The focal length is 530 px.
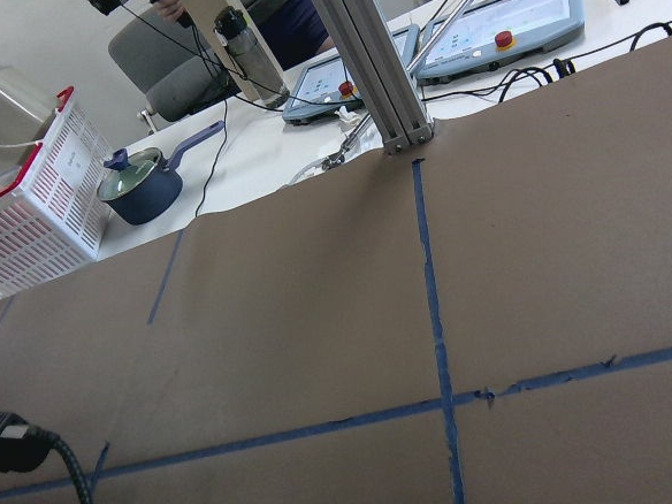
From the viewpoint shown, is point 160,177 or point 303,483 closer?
point 303,483

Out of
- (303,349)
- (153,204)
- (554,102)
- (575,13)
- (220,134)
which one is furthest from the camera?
(220,134)

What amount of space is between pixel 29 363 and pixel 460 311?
67.6cm

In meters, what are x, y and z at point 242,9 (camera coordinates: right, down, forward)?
(-0.215, -0.557, 1.216)

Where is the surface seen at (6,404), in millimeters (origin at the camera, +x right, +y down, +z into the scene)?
(-475, 220, 770)

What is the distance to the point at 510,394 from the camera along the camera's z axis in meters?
0.427

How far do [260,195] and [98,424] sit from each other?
0.513m

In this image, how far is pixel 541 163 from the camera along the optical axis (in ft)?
1.897

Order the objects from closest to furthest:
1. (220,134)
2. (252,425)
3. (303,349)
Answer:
(252,425) < (303,349) < (220,134)

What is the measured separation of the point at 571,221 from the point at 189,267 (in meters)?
0.519

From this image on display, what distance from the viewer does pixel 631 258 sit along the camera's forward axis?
45.5 cm

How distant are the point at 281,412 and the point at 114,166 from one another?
2.750 ft

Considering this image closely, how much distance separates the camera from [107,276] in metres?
0.879

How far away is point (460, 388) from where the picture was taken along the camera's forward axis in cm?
45.1

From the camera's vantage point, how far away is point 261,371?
0.574m

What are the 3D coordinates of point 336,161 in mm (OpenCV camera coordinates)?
(1, -160, 937)

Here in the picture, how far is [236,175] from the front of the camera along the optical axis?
3.689ft

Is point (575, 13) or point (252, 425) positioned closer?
point (252, 425)

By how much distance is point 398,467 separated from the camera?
1.416 ft

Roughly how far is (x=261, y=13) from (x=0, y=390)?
43.96 inches

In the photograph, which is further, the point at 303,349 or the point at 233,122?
the point at 233,122

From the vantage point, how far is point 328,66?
3.934ft

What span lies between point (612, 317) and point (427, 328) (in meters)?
0.159
